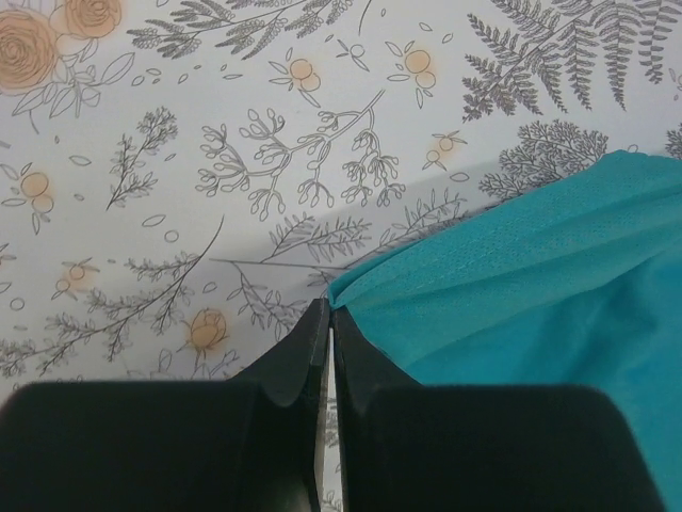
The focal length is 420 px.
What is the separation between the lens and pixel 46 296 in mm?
196

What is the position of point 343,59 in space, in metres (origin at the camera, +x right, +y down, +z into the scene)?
(0.005, -0.098, 0.204)

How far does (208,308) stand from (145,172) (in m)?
0.072

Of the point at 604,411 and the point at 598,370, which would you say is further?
the point at 598,370

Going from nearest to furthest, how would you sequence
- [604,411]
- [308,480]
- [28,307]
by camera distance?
[604,411]
[308,480]
[28,307]

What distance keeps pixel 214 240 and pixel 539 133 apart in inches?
6.65

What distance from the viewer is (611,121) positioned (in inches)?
8.23

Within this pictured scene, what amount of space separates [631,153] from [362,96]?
0.138m

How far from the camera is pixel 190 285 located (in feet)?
0.654

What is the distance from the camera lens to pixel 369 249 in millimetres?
203

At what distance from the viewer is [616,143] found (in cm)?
20.9

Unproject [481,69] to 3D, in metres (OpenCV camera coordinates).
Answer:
(0.074, -0.095, 0.207)

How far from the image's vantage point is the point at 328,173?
203 mm

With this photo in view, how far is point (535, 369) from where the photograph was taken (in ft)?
0.652

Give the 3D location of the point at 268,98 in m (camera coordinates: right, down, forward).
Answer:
(-0.031, -0.078, 0.202)

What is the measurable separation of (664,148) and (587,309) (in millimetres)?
93

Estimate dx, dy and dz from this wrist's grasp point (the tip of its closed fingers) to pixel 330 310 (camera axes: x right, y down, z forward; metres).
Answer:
(0.001, -0.002, -0.016)

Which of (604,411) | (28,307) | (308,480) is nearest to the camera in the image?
(604,411)

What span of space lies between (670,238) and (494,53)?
11.9 cm

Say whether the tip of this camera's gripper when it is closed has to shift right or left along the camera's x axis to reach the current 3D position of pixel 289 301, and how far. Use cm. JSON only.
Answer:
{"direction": "left", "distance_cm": 1.9}

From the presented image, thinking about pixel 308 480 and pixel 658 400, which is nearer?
pixel 308 480

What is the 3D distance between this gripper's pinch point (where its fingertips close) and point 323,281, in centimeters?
5.3

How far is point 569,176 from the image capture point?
200mm

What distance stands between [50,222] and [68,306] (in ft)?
0.135

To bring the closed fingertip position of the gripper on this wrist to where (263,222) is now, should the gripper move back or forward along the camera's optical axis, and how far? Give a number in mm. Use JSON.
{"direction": "forward", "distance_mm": 52}

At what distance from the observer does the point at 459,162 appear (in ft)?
0.675

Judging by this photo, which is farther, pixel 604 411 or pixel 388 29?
pixel 388 29
